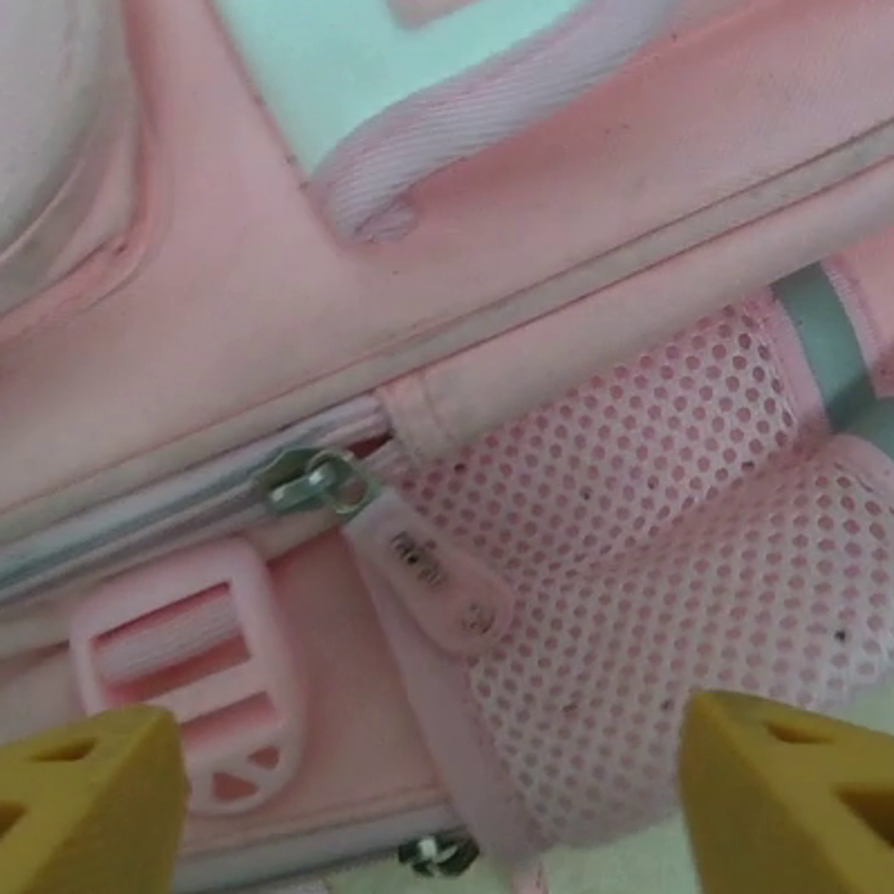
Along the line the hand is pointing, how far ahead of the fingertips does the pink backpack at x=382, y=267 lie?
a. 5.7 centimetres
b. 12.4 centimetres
a. 5.7 centimetres
